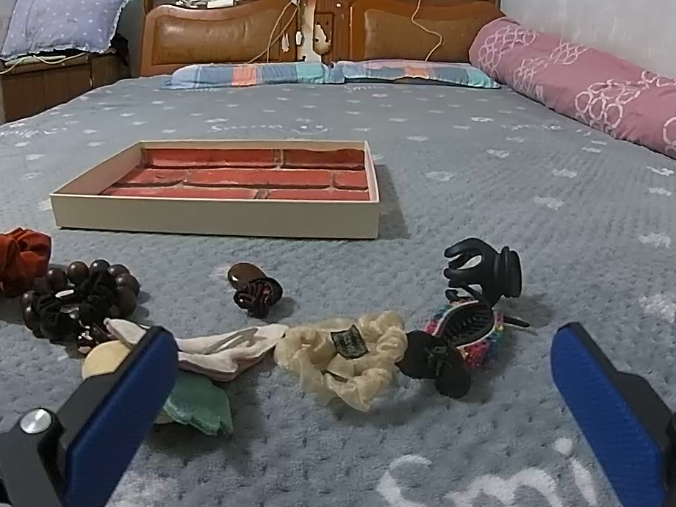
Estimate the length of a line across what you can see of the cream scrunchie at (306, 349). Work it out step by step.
Actual size: about 5.0 cm
Edges: (291, 372), (401, 358)
Size in pixels = sqrt((401 - 291)^2 + (372 - 358)^2) = 111 px
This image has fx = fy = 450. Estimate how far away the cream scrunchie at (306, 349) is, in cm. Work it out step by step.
Distance from the camera = focal length * actual size / size in pixels = 450 * 5.0 / 111 = 20.3 cm
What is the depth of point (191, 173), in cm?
56.8
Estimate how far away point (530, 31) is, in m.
1.689
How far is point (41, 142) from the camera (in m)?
0.751
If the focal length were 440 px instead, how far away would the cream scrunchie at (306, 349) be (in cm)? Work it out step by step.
Distance from the camera = focal length * actual size / size in pixels = 440 * 5.0 / 111 = 19.8 cm
